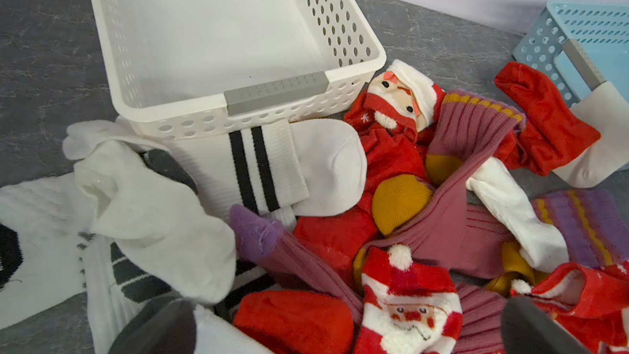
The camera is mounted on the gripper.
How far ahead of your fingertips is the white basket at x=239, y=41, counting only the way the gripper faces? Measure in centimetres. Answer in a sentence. Counting only the direction the gripper points, the white basket at x=239, y=41 is ahead of the jaw tips by 29.8 centimetres.
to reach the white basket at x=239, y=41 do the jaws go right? no
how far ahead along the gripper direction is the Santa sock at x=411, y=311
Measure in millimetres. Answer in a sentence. The Santa sock at x=411, y=311 lies ahead of the gripper tips, along the gripper axis, by 90 millimetres.
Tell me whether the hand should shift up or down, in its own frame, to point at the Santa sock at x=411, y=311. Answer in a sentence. In the tool frame, pointing straight at the Santa sock at x=411, y=311 requires the gripper to move down.
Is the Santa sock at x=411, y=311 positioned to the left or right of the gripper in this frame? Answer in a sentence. Relative to the end effector, the Santa sock at x=411, y=311 falls on the right.
